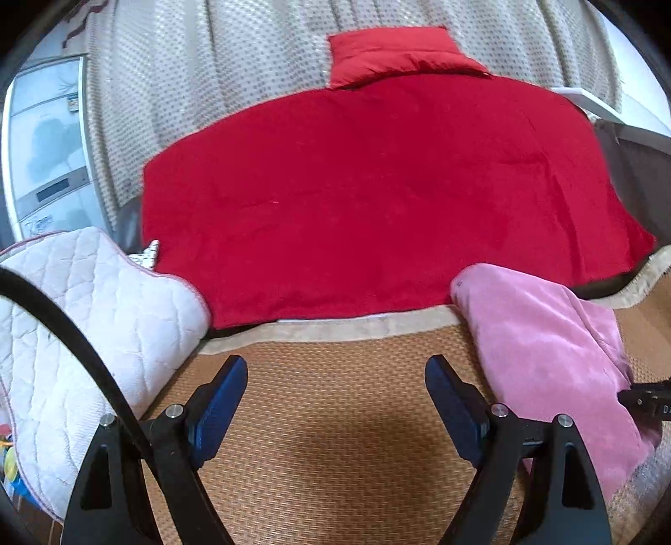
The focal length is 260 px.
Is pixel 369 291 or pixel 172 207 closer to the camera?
pixel 369 291

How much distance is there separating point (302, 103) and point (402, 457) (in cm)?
69.1

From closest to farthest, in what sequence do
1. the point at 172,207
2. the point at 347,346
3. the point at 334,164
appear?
1. the point at 347,346
2. the point at 334,164
3. the point at 172,207

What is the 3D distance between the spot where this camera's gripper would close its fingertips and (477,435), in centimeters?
8.3

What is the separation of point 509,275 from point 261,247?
17.37 inches

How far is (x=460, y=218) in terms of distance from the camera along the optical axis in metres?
0.424

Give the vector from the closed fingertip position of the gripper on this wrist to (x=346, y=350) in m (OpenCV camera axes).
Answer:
(0.018, 0.060, 0.251)

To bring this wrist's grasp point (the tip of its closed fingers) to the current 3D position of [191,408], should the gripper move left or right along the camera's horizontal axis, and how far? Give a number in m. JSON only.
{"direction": "left", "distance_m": 0.050}

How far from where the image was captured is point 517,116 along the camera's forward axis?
14.74 inches

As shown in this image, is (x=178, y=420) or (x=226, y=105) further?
(x=226, y=105)

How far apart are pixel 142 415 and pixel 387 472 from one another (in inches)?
15.36

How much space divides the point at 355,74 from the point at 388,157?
250mm

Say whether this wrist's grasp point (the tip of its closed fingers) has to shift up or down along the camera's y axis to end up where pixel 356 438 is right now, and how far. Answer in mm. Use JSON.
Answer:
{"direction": "down", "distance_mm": 135}

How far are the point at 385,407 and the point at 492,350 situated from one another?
0.143 metres

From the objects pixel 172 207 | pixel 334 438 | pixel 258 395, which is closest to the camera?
pixel 334 438

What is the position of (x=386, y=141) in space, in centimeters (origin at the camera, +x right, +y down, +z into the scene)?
(10.7, -30.0, 45.8)

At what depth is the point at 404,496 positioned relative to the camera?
0.179 meters

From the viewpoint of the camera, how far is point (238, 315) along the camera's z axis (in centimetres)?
48.4

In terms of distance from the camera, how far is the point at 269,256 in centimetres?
49.2

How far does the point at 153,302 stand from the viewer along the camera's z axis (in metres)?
0.408

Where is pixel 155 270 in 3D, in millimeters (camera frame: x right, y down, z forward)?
(-474, -47, 561)

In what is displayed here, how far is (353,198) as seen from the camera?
1.554 feet

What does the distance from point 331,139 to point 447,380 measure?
1.740ft

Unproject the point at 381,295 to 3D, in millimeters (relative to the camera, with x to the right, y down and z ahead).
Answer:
(83, 14, 449)

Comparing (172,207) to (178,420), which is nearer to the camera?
(178,420)

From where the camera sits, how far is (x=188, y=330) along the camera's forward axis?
0.425 metres

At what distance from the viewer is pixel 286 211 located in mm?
497
